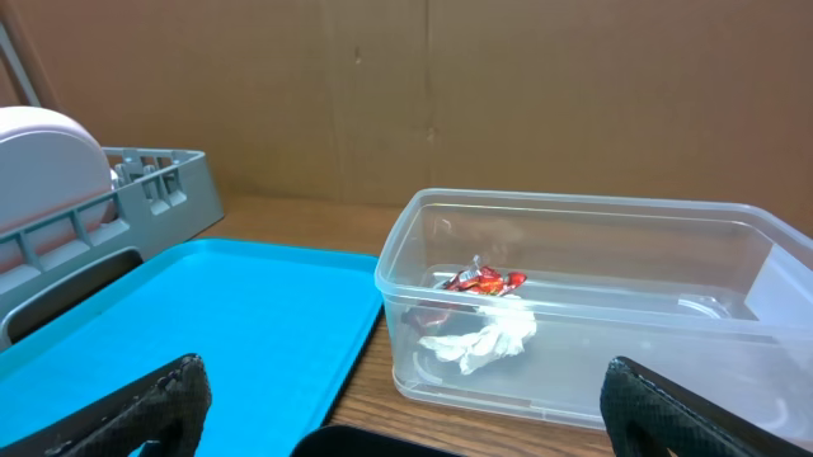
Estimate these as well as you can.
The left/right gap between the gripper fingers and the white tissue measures 5.7 cm to the right.
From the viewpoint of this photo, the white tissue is 27.8 cm away.
